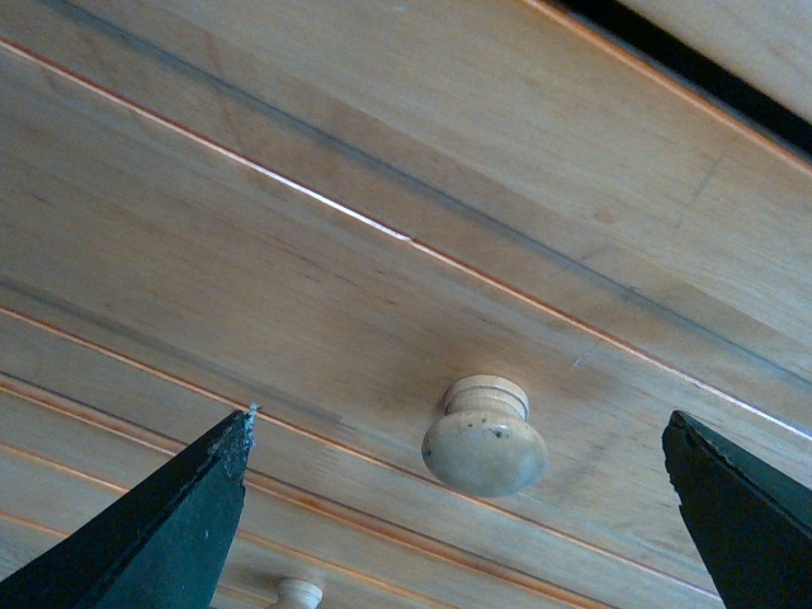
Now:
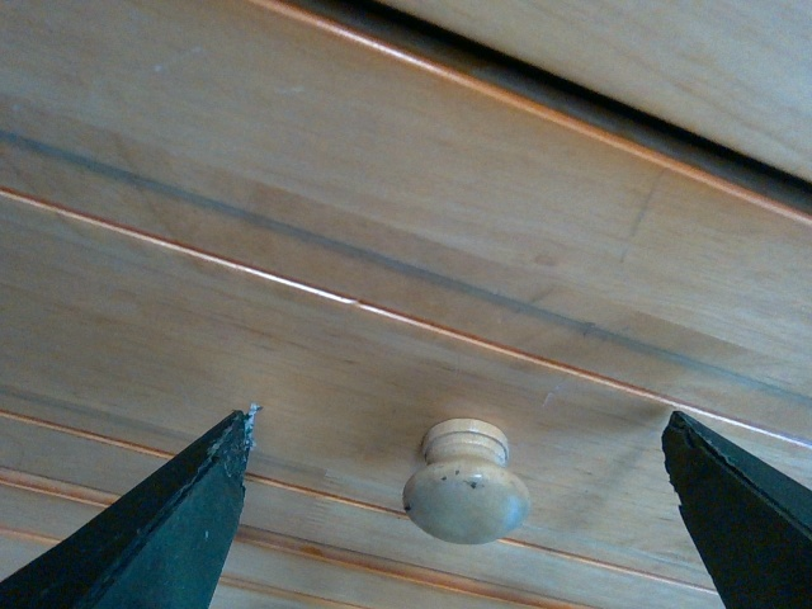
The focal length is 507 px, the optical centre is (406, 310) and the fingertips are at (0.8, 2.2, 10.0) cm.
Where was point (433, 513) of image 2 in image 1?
[453, 459]
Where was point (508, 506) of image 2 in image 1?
[528, 460]
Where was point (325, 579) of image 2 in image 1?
[316, 533]
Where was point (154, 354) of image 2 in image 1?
[196, 272]
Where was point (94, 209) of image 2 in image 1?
[168, 111]
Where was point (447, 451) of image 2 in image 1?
[471, 404]
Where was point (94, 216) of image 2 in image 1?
[167, 118]
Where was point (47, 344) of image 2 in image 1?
[90, 249]
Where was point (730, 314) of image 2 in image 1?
[770, 294]
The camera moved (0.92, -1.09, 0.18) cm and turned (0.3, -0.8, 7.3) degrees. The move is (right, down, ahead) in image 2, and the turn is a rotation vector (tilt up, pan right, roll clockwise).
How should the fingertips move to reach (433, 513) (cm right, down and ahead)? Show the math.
Match in image 1: (453, 459)
Lens distortion: small
With the camera's turn undone = (453, 459) rotated by (-0.3, 0.8, -7.3) degrees = (479, 454)
Shift in y = 454 - 513 = -59 px
Pixels from centre = 454 - 310 = 144 px
Depth = (focal length * move down - pixels from centre * move ahead) / shift = (507 * (-1.09) - 144 * 0.18) / (-59) = (-552.63 - 25.92) / (-59) = -578.55 / (-59) = 9.8 cm
Right of the camera = (x - centre x) * depth / focal length = (433 - 406) * 9.8 / 507 = 0.5 cm
Down from the camera = (y - centre y) * depth / focal length = (513 - 310) * 9.8 / 507 = 3.9 cm
From the fingertips = (right, down, depth) - fingertips = (0.5, 3.9, 9.8) - (0.8, 2.2, 10.0) = (-0.3, 1.7, -0.2) cm
Would the fingertips close on that exact spot? maybe
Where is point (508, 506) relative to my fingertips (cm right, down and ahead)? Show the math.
Match in image 1: (528, 460)
Lens distortion: small
With the camera's turn undone = (528, 460) rotated by (-0.3, 0.8, -7.3) degrees = (554, 446)
Shift in y = 446 - 506 = -60 px
Pixels from centre = 446 - 310 = 136 px
Depth = (focal length * move down - pixels from centre * move ahead) / shift = (507 * (-1.09) - 136 * 0.18) / (-60) = (-552.63 - 24.48) / (-60) = -577.11 / (-60) = 9.6 cm
Right of the camera = (x - centre x) * depth / focal length = (508 - 406) * 9.6 / 507 = 1.9 cm
Down from the camera = (y - centre y) * depth / focal length = (506 - 310) * 9.6 / 507 = 3.7 cm
From the fingertips = (right, down, depth) - fingertips = (1.9, 3.7, 9.6) - (0.8, 2.2, 10.0) = (1.1, 1.5, -0.4) cm
Would the fingertips close on that exact spot? maybe
